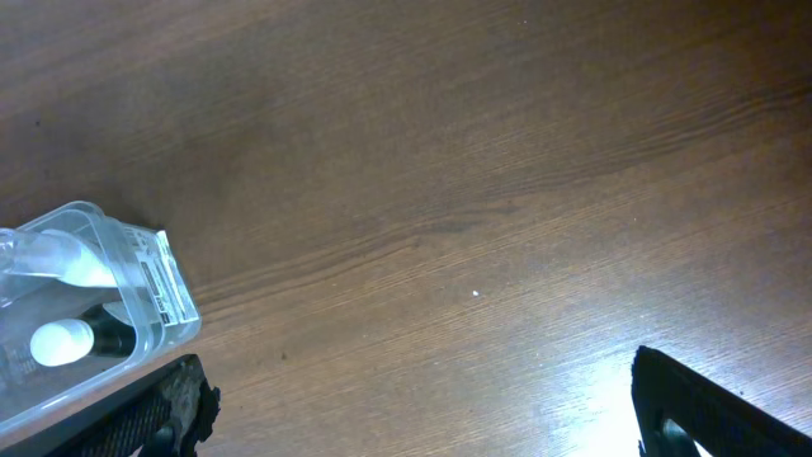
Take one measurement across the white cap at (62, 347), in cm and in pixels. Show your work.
True span ≈ 3.0 cm
Edge pixels: (56, 322), (67, 363)
Span in the image = sqrt((67 - 56)^2 + (363 - 322)^2) = 42 px
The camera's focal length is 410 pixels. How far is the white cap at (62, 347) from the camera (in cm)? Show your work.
Depth = focal length * true span / span in the image = 410 * 3.0 / 42 = 29.3 cm
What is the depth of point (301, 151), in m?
0.409
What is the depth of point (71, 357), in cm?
28.9
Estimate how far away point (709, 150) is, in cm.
38.9
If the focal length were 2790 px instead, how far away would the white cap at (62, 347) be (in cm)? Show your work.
Depth = focal length * true span / span in the image = 2790 * 3.0 / 42 = 199.3 cm
